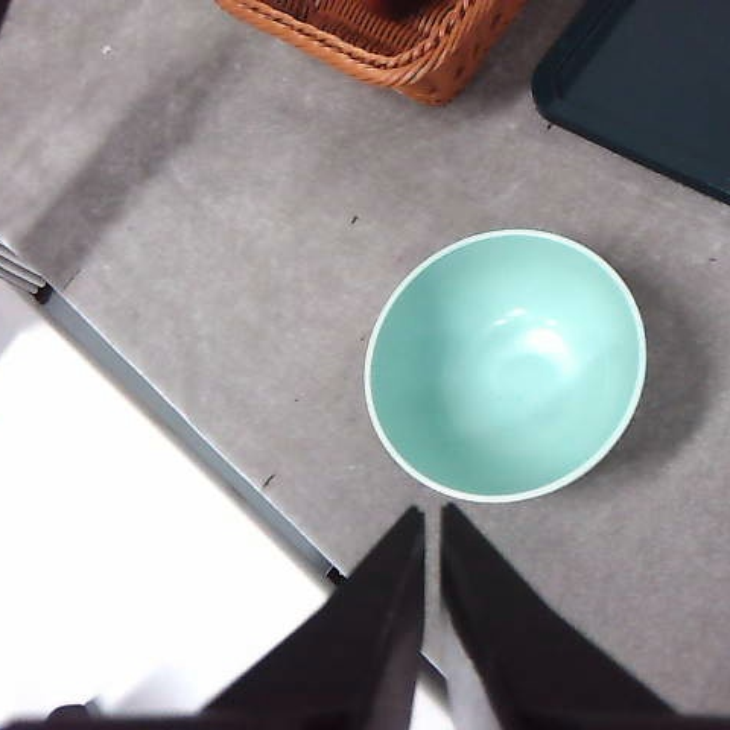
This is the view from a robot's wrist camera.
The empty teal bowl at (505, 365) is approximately 4.9 in in width.
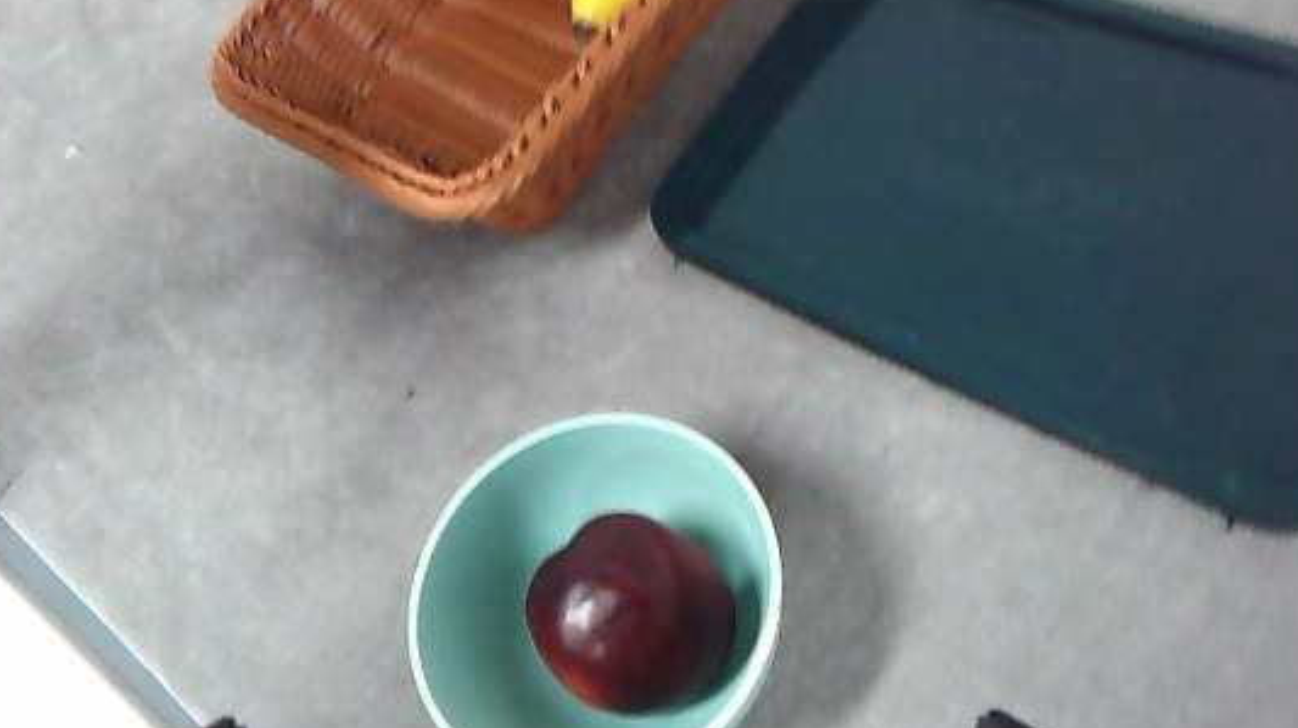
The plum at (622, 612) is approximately 2.4 in in width.
